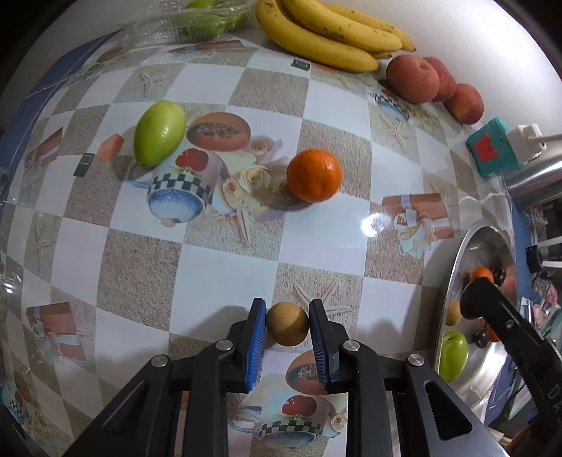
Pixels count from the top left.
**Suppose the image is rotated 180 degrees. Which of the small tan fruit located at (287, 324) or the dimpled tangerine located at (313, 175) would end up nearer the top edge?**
the small tan fruit

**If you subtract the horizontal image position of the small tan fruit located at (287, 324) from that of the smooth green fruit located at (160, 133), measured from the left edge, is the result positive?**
no

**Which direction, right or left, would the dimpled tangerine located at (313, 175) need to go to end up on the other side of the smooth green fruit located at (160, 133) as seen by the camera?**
left

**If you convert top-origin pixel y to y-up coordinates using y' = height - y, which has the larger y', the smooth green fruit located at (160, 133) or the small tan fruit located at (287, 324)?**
the smooth green fruit

